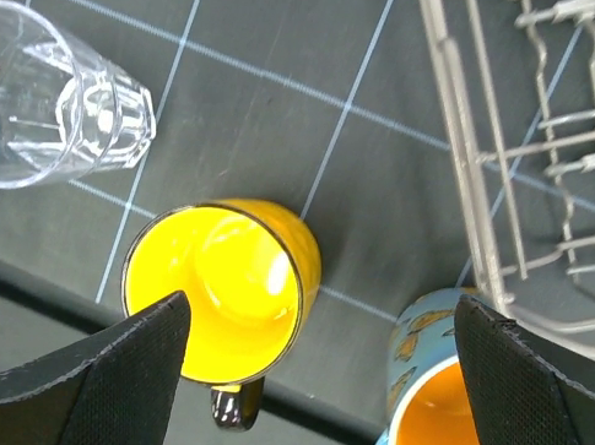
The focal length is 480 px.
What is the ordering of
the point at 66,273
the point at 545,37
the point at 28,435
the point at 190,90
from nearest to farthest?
the point at 28,435
the point at 545,37
the point at 190,90
the point at 66,273

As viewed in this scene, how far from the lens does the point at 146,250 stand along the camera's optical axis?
233mm

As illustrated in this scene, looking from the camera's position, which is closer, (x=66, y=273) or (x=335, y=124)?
(x=335, y=124)

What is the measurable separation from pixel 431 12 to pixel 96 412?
0.611 feet

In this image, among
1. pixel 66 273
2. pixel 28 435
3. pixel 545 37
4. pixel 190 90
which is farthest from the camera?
pixel 66 273

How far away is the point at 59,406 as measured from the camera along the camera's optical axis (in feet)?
0.262

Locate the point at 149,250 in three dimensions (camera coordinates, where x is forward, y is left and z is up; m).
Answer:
(0.234, 0.071, -0.014)

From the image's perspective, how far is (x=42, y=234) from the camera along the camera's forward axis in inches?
13.06

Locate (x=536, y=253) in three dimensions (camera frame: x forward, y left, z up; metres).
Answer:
(0.275, -0.142, -0.018)

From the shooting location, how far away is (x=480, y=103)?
274 millimetres

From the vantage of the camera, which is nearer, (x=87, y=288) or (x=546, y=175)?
(x=546, y=175)

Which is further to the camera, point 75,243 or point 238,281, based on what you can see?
point 75,243

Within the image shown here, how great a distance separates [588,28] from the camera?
0.257 meters

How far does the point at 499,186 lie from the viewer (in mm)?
276

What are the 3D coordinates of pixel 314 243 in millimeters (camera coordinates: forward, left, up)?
(284, -10, -13)

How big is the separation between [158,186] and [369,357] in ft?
0.567

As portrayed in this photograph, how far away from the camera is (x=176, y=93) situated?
30.7 centimetres

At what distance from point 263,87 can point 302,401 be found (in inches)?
7.98

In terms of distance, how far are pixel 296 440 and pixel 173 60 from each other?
25.5cm

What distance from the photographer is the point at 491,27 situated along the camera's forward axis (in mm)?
269

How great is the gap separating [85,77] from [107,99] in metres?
0.021

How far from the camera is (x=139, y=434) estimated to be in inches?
4.40
